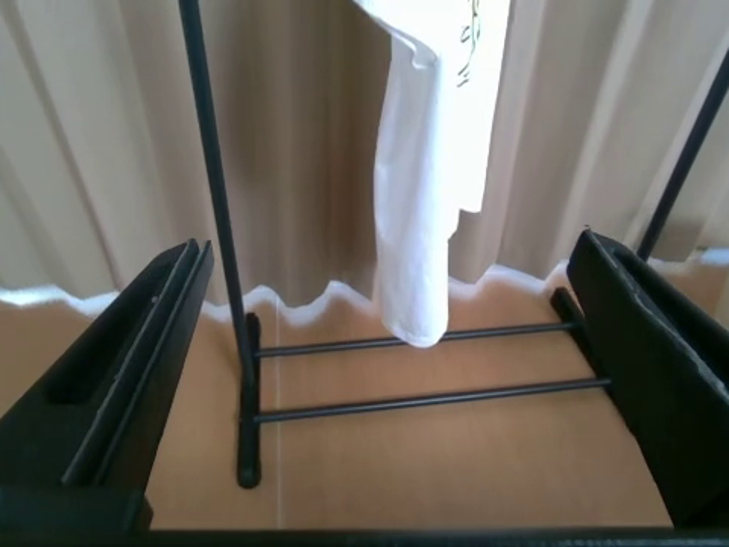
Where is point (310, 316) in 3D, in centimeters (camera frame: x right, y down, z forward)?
(-13.2, 10.5, 121.3)

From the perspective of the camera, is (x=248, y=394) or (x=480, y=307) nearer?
(x=248, y=394)

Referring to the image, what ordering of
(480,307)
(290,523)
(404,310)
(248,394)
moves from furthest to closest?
(480,307), (248,394), (290,523), (404,310)

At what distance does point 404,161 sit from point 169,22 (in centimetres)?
52.7

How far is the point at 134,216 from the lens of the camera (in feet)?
3.332

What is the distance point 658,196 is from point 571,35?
1.611 feet

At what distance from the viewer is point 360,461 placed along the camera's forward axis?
0.932 metres

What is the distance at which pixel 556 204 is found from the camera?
1.157 m

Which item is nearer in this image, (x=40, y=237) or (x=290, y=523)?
(x=290, y=523)

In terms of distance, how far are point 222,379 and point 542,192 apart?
832 millimetres

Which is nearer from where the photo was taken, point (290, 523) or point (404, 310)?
point (404, 310)

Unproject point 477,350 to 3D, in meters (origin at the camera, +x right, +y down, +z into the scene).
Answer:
(0.258, 0.174, 1.139)

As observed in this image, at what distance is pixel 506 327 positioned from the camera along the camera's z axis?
1.165 meters

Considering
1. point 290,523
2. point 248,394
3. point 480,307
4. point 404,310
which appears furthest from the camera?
point 480,307

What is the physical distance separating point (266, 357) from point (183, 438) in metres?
0.245

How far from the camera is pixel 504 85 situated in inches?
36.44

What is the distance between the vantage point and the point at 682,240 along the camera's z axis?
1.310 metres

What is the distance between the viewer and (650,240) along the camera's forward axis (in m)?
0.896

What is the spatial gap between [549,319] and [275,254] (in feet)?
2.215

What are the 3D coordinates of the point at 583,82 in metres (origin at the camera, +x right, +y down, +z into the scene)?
(0.427, -0.371, 0.968)

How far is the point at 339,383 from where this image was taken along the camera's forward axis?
106.2 cm

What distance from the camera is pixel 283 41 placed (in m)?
0.825

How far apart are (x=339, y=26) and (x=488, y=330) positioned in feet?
2.344
